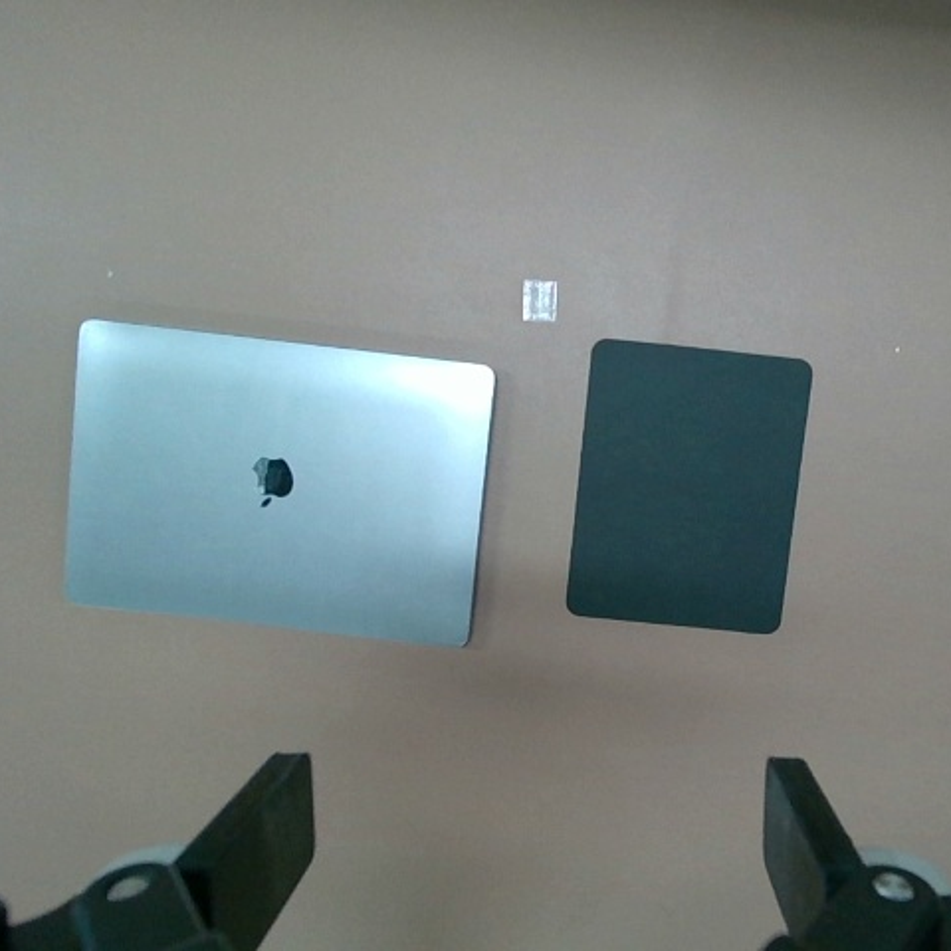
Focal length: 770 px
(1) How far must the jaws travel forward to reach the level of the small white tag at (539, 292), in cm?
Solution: 41.2 cm
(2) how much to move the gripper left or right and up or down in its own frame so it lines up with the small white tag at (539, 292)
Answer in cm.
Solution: left 2.6 cm, up 16.7 cm
